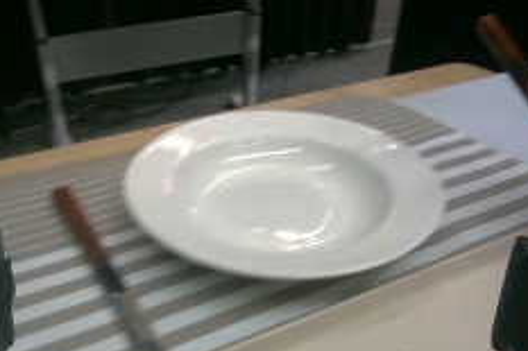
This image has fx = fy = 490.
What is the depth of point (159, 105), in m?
2.098
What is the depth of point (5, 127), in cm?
161.7
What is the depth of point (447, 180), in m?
0.396
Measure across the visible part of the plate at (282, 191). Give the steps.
True size ~ 20.5 cm
Edge pixels: (125, 195), (443, 195)
Size in pixels = 443 - 125 = 318 px
